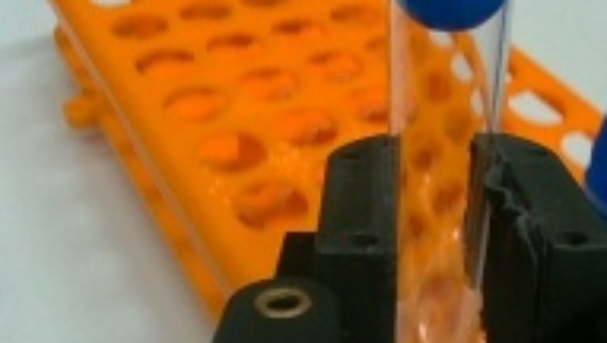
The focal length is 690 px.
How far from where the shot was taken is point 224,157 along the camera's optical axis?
18.8cm

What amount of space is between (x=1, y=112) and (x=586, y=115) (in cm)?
20.9

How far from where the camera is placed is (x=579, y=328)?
0.074 m

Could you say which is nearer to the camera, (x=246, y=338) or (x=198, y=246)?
(x=246, y=338)

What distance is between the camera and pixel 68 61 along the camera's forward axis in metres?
0.264

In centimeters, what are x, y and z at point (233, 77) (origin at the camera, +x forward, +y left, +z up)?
(20.8, 2.0, 2.8)

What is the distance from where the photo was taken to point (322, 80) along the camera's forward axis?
0.208 meters

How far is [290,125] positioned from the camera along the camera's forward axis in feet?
0.648

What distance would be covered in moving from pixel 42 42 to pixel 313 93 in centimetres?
15.4

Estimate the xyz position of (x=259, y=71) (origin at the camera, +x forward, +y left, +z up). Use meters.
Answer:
(0.212, 0.013, 0.030)

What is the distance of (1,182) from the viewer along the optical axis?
0.242 m

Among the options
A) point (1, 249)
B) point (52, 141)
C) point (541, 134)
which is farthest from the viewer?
point (52, 141)

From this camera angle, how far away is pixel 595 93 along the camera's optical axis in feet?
0.955

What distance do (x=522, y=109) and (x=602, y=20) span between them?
0.492ft

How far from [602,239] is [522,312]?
0.012 m

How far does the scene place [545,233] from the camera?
2.89 inches
